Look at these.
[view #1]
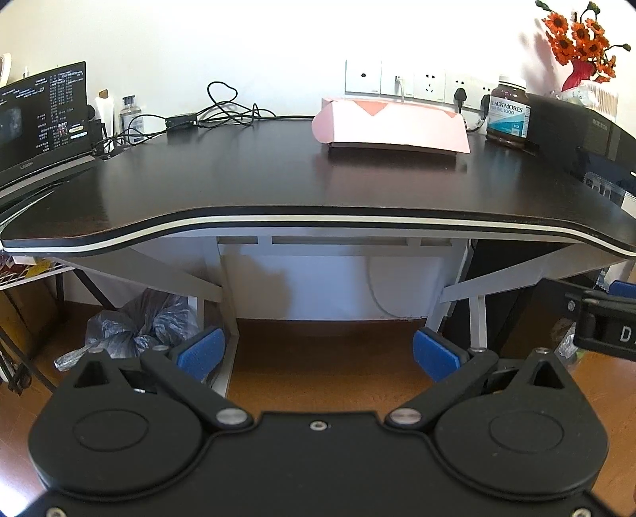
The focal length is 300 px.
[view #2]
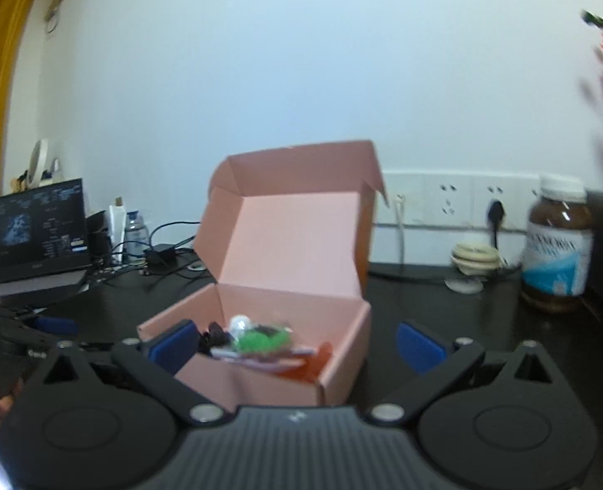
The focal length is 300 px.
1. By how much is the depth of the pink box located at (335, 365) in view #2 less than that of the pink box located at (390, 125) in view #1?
5.2 in.
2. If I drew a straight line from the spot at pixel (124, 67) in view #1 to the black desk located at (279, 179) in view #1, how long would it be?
30.7 in.
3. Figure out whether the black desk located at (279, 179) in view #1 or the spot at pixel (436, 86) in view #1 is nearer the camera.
The black desk located at (279, 179) in view #1.
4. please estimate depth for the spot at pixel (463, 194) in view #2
18.4 in.
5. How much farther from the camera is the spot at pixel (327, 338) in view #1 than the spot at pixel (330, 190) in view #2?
28.5 in.
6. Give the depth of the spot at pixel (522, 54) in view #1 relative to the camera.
21.5 in.
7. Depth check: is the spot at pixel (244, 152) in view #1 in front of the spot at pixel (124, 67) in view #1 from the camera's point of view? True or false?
True.
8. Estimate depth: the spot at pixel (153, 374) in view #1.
2.9 in.
